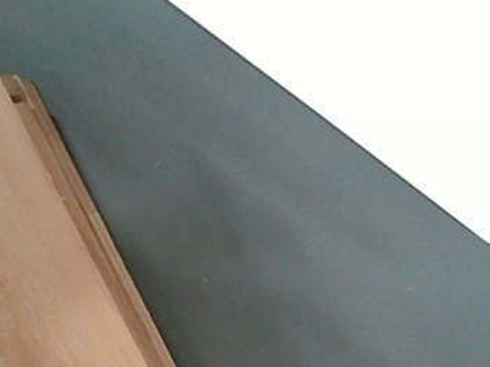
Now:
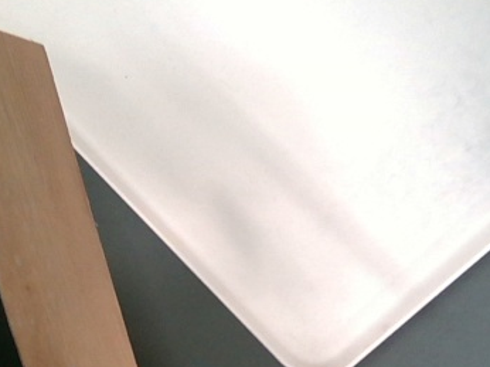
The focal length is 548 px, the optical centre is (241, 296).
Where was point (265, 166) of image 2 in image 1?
[452, 0]
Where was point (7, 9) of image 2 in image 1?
out of view
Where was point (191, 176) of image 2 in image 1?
[354, 31]
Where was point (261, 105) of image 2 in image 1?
out of view
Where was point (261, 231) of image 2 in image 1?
[448, 85]
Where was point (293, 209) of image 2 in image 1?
out of view
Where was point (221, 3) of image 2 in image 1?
out of view
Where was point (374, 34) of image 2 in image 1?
out of view
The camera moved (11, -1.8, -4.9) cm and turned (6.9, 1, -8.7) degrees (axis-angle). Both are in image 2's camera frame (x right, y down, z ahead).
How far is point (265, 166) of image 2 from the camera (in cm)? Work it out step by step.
Match in image 1: (452, 0)
Lens distortion: small
Without the rotation = (452, 0) rotated by (-6.9, -1, 8.7) degrees = (466, 114)
Disparity in x = 466 - 265 = 201 px
Pixels from centre = 466 - 241 = 225 px
Depth = (focal length * move right - pixels from centre * move ahead) / disparity = (548 * 11 - 225 * (-4.9)) / 201 = (6028 - (-1102.5)) / 201 = 7130.5 / 201 = 35.5 cm
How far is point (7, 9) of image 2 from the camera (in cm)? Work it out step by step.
Match in image 1: out of view, so can't triangulate
Estimated depth ~ 37.9 cm
